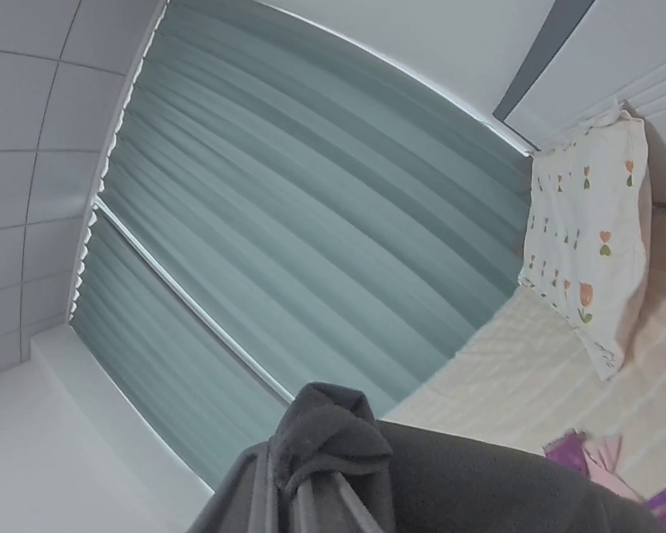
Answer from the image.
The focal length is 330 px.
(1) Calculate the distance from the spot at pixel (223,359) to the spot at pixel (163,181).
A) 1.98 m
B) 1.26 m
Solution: B
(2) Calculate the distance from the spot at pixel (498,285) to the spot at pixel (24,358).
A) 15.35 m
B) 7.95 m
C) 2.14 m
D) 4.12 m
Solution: D
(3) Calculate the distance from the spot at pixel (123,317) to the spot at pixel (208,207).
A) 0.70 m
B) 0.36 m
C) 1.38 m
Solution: C
